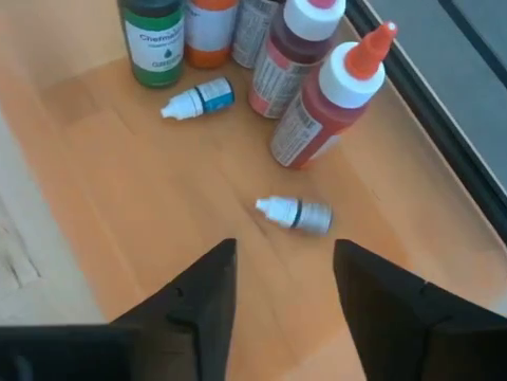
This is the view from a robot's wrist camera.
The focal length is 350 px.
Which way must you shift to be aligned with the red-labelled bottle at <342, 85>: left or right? Relative to the end effector, the red-labelled bottle at <342, 85> falls on the right.
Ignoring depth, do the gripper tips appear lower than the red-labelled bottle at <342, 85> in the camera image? Yes.
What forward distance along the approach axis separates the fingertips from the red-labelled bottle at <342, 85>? The gripper's remaining advance to be level with the red-labelled bottle at <342, 85> is 6.4 centimeters.
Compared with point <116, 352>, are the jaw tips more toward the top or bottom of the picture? The jaw tips are nearer the top of the picture than point <116, 352>.
